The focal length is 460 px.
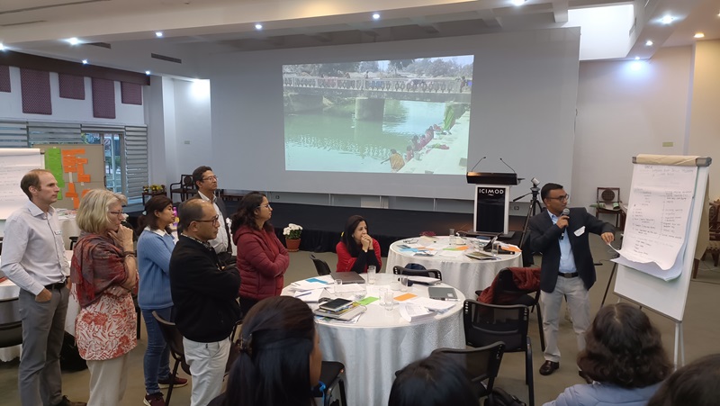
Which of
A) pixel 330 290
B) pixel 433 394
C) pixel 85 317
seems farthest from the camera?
pixel 330 290

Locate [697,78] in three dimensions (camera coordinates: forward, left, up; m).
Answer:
(7.82, -5.69, 2.10)

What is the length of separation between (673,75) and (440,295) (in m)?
8.14

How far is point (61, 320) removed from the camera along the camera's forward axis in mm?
3047

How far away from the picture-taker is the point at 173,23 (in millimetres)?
6641

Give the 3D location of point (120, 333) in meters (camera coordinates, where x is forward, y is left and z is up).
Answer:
(2.70, 1.40, -0.76)

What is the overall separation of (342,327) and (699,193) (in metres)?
2.59

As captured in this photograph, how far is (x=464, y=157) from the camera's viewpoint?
9.12m

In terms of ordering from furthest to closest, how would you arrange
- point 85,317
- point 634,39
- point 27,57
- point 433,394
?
point 27,57
point 634,39
point 85,317
point 433,394

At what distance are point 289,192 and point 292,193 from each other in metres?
0.17

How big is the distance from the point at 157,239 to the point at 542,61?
756cm

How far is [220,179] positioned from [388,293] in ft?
30.0

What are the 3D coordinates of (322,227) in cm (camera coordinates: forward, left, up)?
(816, 66, -43)

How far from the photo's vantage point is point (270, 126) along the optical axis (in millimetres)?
10688

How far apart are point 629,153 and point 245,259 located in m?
8.57

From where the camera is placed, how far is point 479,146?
893 centimetres

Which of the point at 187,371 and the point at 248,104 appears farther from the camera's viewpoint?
the point at 248,104

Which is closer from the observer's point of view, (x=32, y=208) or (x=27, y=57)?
(x=32, y=208)

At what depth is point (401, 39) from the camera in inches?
381

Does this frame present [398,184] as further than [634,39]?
Yes

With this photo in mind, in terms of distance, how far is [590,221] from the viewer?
370cm

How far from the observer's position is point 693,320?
15.7 feet

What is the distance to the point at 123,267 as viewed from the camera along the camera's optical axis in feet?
8.71
